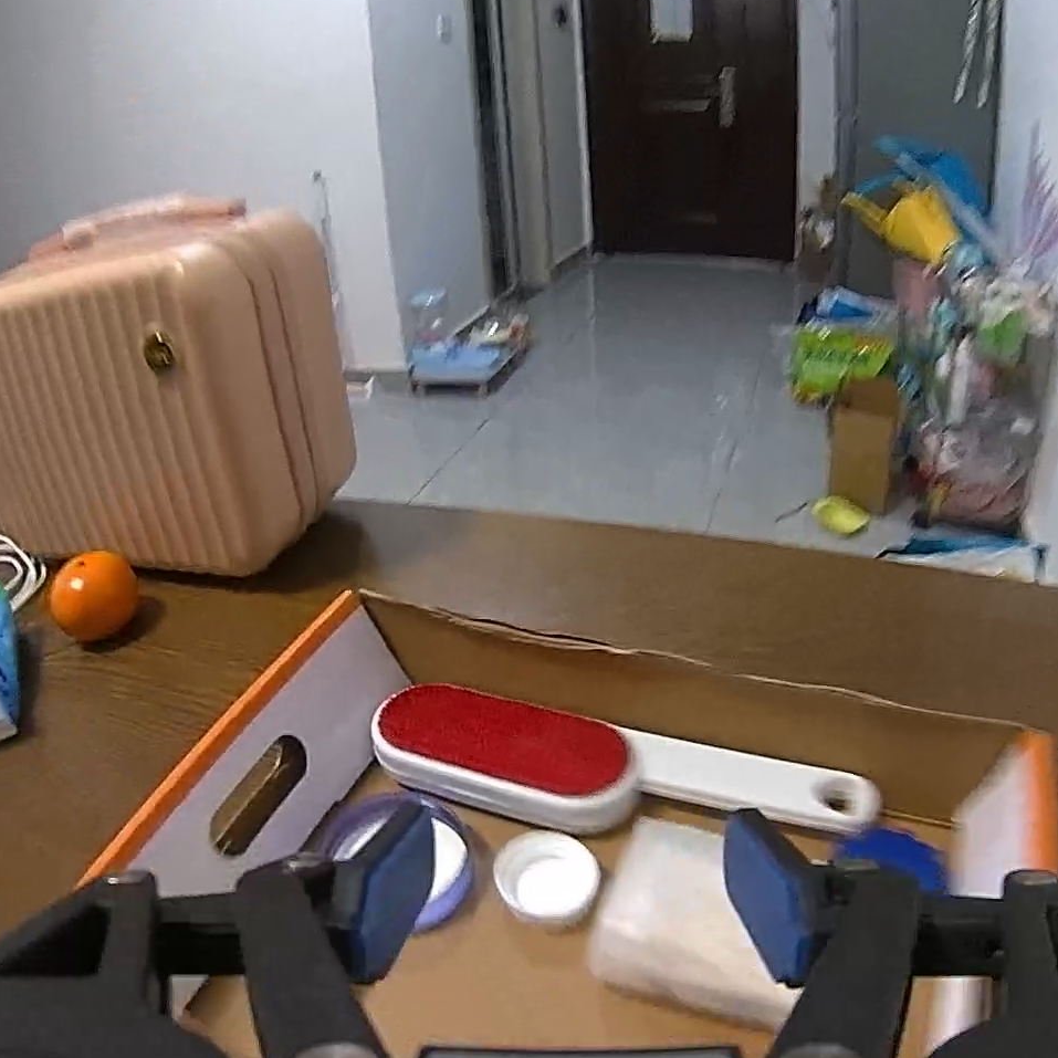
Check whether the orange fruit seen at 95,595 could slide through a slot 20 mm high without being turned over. no
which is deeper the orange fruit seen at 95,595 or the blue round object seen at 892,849 the orange fruit
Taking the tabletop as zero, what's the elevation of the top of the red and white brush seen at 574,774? 31 mm
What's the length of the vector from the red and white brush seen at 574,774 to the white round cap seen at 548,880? 49 mm
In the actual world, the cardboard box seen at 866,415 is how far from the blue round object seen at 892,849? 1771 mm
